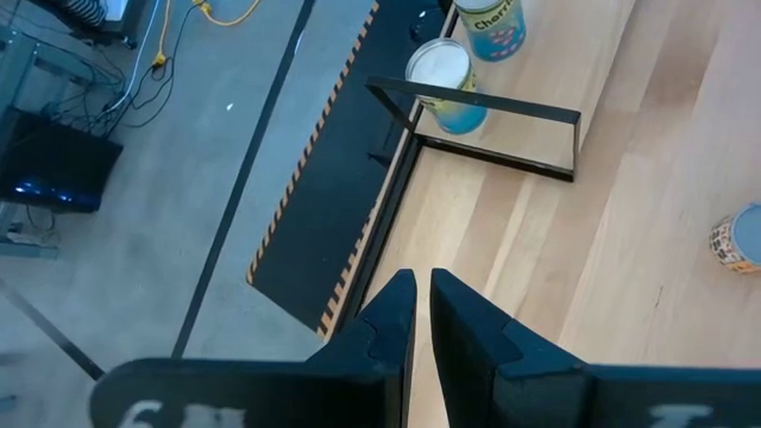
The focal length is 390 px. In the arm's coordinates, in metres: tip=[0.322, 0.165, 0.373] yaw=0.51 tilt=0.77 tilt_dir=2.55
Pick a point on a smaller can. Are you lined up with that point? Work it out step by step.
Smaller can: pixel (735, 232)
Where the gripper would land if lowered vertically: (527, 330)
Gap right in the picture ≈ 0.188 m
Gap up in the picture ≈ 0.078 m
Picture right, in the arm's axes = (cos(yaw), sin(yaw)) = (cos(0.51), sin(0.51)) = (0.873, 0.488)
Picture up, in the arm's axes = (-sin(yaw), cos(yaw)) = (-0.488, 0.873)
Move = gap right × picture right + gap up × picture up = 0.188 × (0.873, 0.488) + 0.078 × (-0.488, 0.873) = (0.126, 0.160) m
New position = tip + move = (0.322, 0.165) + (0.126, 0.160) = (0.448, 0.325) m
Distance to move = √(0.126² + 0.160²) = 0.204 m
Lined up (within 0.02 m)? 0.204 ≥ 0.02, so no
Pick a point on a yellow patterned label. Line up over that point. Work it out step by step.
Yellow patterned label: pixel (479, 19)
Where the gripper would land if lowered vertically: (527, 330)
Gap right in the picture ≈ -0.001 m
Gap up in the picture ≈ 0.310 m
Picture right, in the arm's axes = (cos(yaw), sin(yaw)) = (cos(0.51), sin(0.51)) = (0.873, 0.488)
Picture up, in the arm's axes = (-sin(yaw), cos(yaw)) = (-0.488, 0.873)
Move = gap right × picture right + gap up × picture up = -0.001 × (0.873, 0.488) + 0.310 × (-0.488, 0.873) = (-0.152, 0.270) m
New position = tip + move = (0.322, 0.165) + (-0.152, 0.270) = (0.170, 0.435) m
Distance to move = √((-0.152)² + 0.270²) = 0.310 m
Already lined up (within 0.02 m)? 0.310 ≥ 0.02, so no
